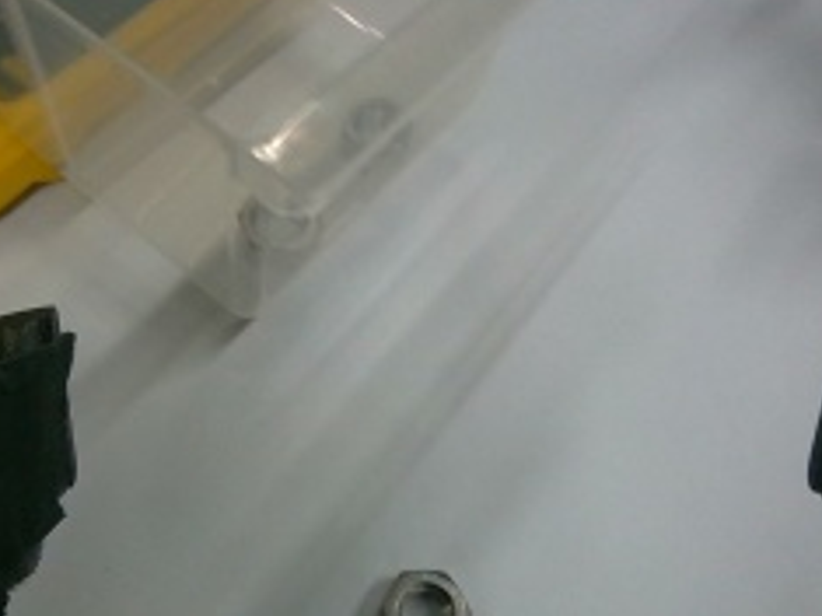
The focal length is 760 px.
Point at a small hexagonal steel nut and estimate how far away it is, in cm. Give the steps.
Position in the image: (428, 614)
Endpoints: (379, 614), (466, 614)
Apparent span = 466 - 379 = 87 px
Real span ≈ 2.2 cm
Depth = focal length * real span / apparent span = 760 * 2.2 / 87 = 19.2 cm
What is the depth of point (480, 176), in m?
0.265
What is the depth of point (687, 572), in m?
0.211
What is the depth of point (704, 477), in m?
0.224
